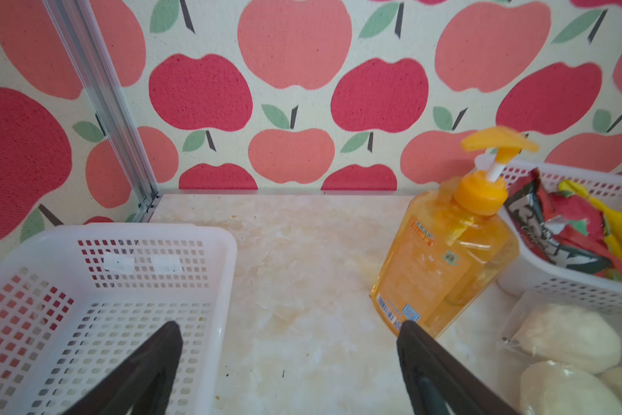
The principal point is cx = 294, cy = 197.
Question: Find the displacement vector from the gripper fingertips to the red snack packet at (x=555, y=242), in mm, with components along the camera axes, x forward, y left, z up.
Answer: (207, -332, -5)

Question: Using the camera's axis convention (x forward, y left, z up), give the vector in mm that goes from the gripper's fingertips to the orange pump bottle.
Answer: (117, -144, 10)

